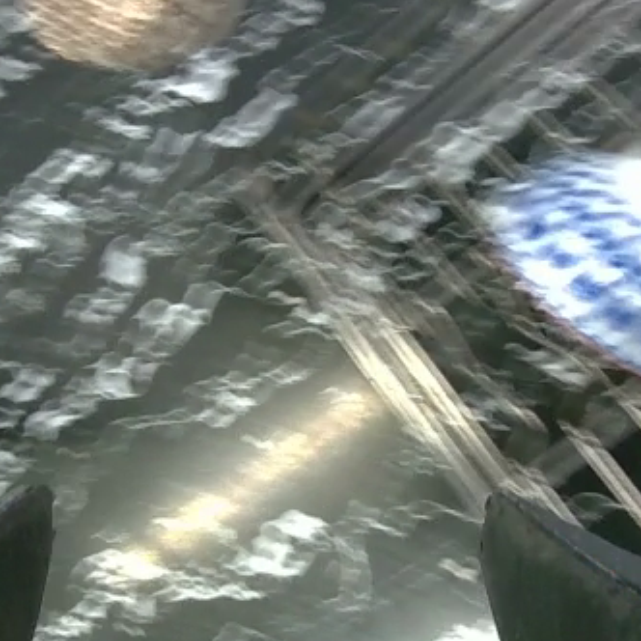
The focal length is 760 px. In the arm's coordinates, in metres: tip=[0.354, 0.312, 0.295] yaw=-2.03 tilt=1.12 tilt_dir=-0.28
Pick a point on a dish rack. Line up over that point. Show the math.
Dish rack: pixel (597, 47)
Going straight down, the gripper lands at: (445, 548)
Offset right in the picture: about 0.101 m
Offset up in the picture: about 0.275 m
Picture right, in the arm's axes = (cos(yaw), sin(yaw)) = (cos(-2.03), sin(-2.03)) = (-0.443, -0.896)
Picture up, in the arm's axes = (-sin(yaw), cos(yaw)) = (0.896, -0.443)
Move = offset right * picture right + offset up * picture up = 0.101 * (-0.443, -0.896) + 0.275 * (0.896, -0.443) = (0.202, -0.212) m
New position = tip + move = (0.354, 0.312) + (0.202, -0.212) = (0.556, 0.100) m
Length of the move = sqrt(0.202^2 + (-0.212)^2) = 0.293 m
Lined up already (within 0.02 m)? 0.293 >= 0.02, so no
